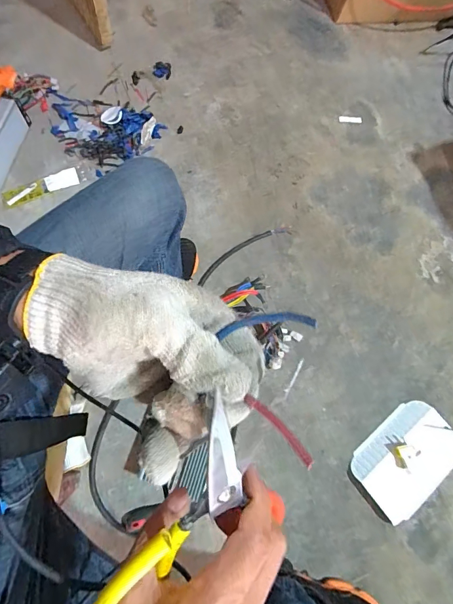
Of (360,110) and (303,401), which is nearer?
(303,401)

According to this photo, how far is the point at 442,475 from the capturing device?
2.990ft

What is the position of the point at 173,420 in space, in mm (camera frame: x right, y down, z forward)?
(-31, 61, 213)

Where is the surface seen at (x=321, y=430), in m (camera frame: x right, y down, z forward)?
(0.207, 0.271, 0.910)

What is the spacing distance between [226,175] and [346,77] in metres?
0.564

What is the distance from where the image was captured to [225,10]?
1.123 m

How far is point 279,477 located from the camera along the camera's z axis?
887 mm

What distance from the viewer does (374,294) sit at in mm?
993

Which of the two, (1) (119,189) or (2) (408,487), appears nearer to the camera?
(1) (119,189)

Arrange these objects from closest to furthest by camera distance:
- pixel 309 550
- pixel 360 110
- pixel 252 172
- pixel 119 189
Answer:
1. pixel 119 189
2. pixel 309 550
3. pixel 252 172
4. pixel 360 110

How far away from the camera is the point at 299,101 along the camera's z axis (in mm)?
1086

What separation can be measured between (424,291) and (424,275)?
0.043m

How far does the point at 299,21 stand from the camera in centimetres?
117.5

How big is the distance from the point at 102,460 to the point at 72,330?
0.717m

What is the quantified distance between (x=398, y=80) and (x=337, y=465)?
1.148 meters

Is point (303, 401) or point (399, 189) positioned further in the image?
point (399, 189)

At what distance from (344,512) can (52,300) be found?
2.886ft

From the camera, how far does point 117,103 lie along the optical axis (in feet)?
3.220

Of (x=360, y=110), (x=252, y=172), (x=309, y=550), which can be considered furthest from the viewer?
(x=360, y=110)

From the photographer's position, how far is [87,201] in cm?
41.4

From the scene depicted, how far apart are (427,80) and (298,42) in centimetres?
44.3

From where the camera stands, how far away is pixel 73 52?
99.7 cm

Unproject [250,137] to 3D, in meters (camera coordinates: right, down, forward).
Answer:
(0.066, -0.501, 1.036)
